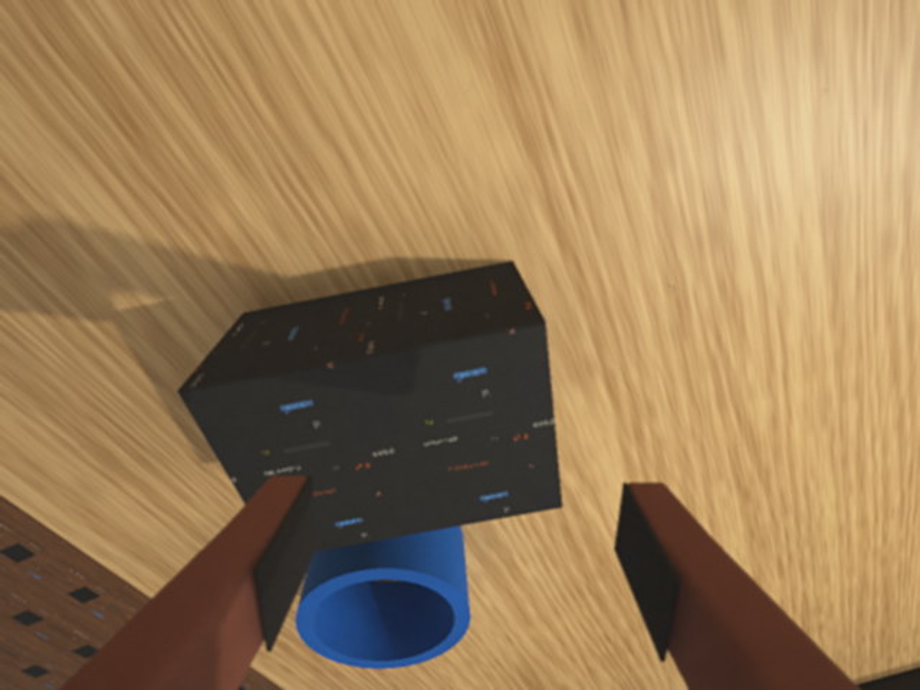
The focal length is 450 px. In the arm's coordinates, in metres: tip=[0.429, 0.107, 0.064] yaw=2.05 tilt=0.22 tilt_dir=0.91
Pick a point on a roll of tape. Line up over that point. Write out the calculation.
Roll of tape: pixel (387, 608)
Spot straight below the gripper: (452, 374)
Offset right in the image: about -0.040 m
Offset up in the image: about -0.206 m
Image right, in the arm's axes = (cos(yaw), sin(yaw)) = (cos(2.05), sin(2.05)) = (-0.461, 0.887)
Image up, in the arm's axes = (-sin(yaw), cos(yaw)) = (-0.887, -0.461)
Move = offset right * image right + offset up * image up = -0.040 * (-0.461, 0.887) + (-0.206) * (-0.887, -0.461) = (0.201, 0.059) m
New position = tip + move = (0.429, 0.107) + (0.201, 0.059) = (0.630, 0.166) m
Distance to move = sqrt(0.201^2 + 0.059^2) = 0.209 m
Lined up before the move (within 0.02 m)? 0.209 >= 0.02, so no
